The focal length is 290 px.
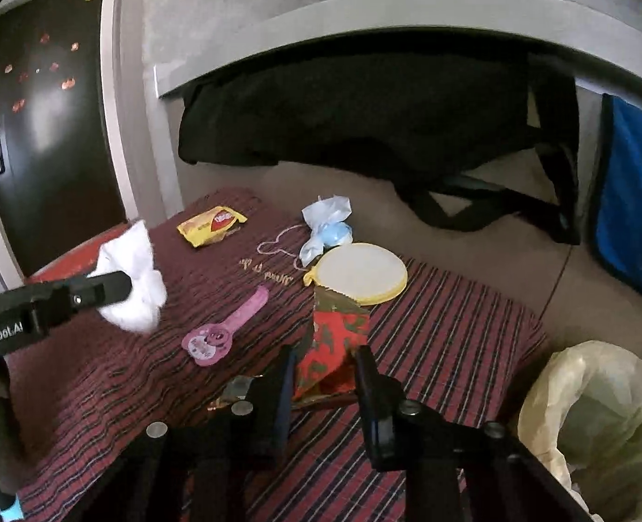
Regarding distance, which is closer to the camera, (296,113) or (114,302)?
(114,302)

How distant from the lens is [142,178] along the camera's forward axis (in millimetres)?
731

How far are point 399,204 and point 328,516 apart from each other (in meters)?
0.33

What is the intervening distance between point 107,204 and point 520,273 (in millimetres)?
2365

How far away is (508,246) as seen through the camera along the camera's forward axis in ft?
0.86

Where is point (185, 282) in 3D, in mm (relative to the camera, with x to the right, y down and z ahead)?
(-172, 25, 333)

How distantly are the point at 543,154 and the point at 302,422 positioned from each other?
28.6 centimetres

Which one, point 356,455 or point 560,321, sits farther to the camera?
point 560,321

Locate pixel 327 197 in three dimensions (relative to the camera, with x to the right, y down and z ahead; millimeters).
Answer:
(9, -95, 420)

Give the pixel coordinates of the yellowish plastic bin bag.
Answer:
(606,438)

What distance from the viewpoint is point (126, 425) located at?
165mm

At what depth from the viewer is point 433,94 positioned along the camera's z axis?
0.23 metres

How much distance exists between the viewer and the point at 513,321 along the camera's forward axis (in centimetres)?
24.8

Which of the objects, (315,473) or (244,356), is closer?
(315,473)

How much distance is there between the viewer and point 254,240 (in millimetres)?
418

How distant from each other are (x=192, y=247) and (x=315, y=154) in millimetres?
230

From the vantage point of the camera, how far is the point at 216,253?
1.285 ft

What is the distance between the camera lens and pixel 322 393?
113 mm
